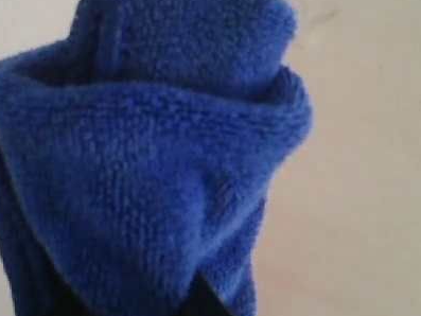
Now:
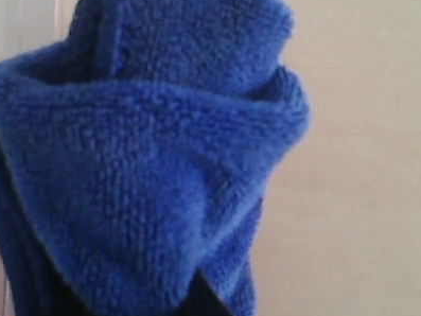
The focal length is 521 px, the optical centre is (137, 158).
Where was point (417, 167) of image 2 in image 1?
[417, 311]
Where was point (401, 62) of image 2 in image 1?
[414, 241]
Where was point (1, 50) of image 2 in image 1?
hidden
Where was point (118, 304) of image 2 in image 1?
moved
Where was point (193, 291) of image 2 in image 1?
on the gripper
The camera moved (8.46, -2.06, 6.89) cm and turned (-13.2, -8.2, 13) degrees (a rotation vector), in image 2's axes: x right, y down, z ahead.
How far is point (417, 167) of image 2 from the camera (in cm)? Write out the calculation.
Same point in image 1: (417, 311)
Lens distortion: small
Corrected for the turn = (417, 311) rotated by (13.2, 8.2, -13) degrees = (528, 117)
Parallax in x = 528 − 417 = 111 px
Pixels from centre = 528 − 137 = 391 px
Depth = (focal length × move right − pixels from centre × move ahead) / parallax = (521 × 8.46 − 391 × 6.89) / 111 = (4407.66 − 2693.99) / 111 = 1713.67 / 111 = 15.4 cm
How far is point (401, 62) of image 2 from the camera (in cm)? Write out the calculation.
Same point in image 1: (414, 241)
Lens distortion: small
Corrected for the turn = (414, 241) rotated by (13.2, 8.2, -13) degrees = (518, 43)
Parallax in x = 518 − 401 = 117 px
Pixels from centre = 518 − 137 = 381 px
Depth = (focal length × move right − pixels from centre × move ahead) / parallax = (521 × 8.46 − 381 × 6.89) / 117 = (4407.66 − 2625.09) / 117 = 1782.57 / 117 = 15.2 cm
